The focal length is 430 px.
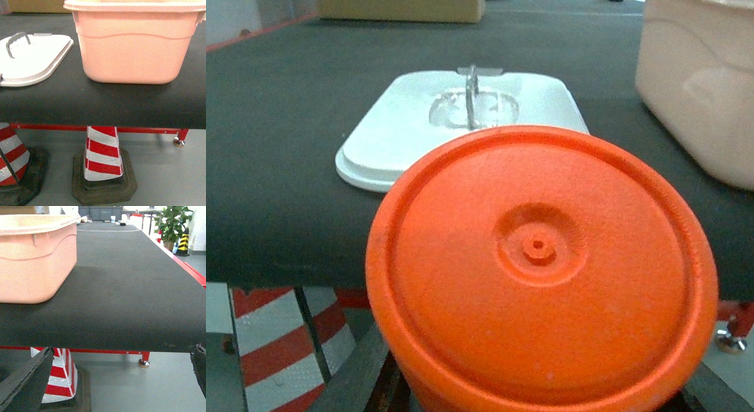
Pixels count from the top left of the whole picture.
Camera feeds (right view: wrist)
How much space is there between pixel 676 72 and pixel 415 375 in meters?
0.440

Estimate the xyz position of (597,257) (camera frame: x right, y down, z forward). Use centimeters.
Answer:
(1.7, 0.7, 6.2)

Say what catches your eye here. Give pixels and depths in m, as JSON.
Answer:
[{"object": "capacitor", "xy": [540, 292], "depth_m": 0.060}]

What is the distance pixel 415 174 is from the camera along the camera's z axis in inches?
2.58

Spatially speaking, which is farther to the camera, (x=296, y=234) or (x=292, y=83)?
(x=292, y=83)

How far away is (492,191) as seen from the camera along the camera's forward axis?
6.4 centimetres

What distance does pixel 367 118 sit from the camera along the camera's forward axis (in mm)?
466

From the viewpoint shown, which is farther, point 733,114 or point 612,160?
point 733,114

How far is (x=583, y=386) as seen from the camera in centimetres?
5.6

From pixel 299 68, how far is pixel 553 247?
2.536 ft

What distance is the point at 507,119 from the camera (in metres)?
0.485

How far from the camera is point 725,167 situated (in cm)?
34.7

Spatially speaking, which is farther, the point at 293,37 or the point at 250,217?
the point at 293,37

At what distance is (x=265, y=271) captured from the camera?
1.155 ft

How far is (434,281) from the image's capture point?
6.0cm

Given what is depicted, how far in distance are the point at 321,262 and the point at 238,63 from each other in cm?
58.4

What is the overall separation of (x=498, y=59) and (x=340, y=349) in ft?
2.073

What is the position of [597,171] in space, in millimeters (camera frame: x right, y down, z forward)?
(18, -5, 66)
